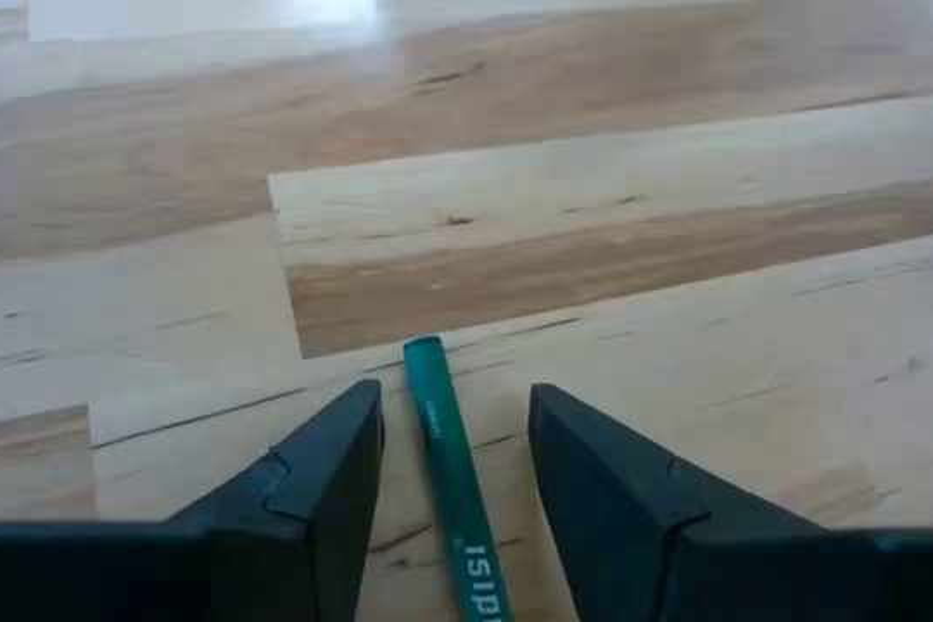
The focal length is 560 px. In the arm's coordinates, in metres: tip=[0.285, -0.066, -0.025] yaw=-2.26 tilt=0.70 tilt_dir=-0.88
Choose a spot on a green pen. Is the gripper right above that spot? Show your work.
Green pen: at (448, 467)
Spot straight below the gripper: (460, 413)
Gap right in the image ≈ -0.008 m
Gap up in the image ≈ -0.012 m
Image right, in the arm's axes = (cos(yaw), sin(yaw)) = (cos(-2.26), sin(-2.26)) = (-0.636, -0.772)
Image up, in the arm's axes = (-sin(yaw), cos(yaw)) = (0.772, -0.636)
Move = gap right * image right + gap up * image up = -0.008 * (-0.636, -0.772) + (-0.012) * (0.772, -0.636) = (-0.004, 0.014) m
Goal = tip + move = (0.285, -0.066) + (-0.004, 0.014) = (0.281, -0.052) m
Distance to move = sqrt((-0.004)^2 + 0.014^2) = 0.015 m
Lined up (within 0.02 m)? 0.015 < 0.02, so yes
